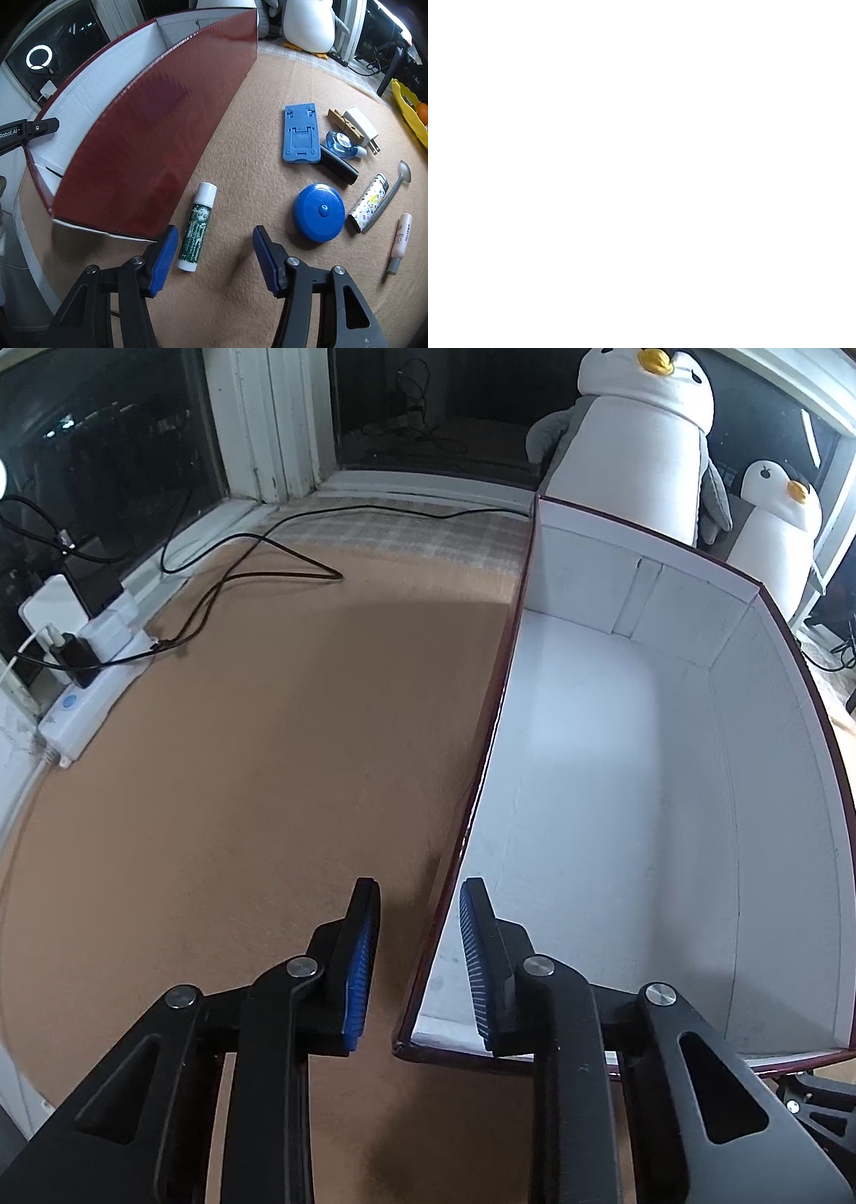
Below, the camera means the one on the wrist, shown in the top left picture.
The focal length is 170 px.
> How far is the black cylinder @ (338,166) away from the blue tape dispenser @ (319,213) in cm? A rough figure will do.
5
